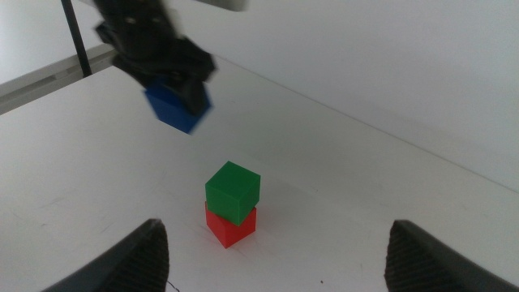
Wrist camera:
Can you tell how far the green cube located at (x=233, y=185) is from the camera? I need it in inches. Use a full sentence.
The distance from the camera to the green cube located at (x=233, y=185) is 17.6 in.
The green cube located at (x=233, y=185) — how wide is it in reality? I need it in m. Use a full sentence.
Side to side, the width of the green cube located at (x=233, y=185) is about 0.066 m.
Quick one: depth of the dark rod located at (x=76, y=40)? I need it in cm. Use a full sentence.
The estimated depth of the dark rod located at (x=76, y=40) from the camera is 79.3 cm.
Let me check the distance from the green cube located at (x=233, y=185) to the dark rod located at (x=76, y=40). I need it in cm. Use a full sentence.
The 3D distance between the green cube located at (x=233, y=185) and the dark rod located at (x=76, y=40) comes to 57.0 cm.
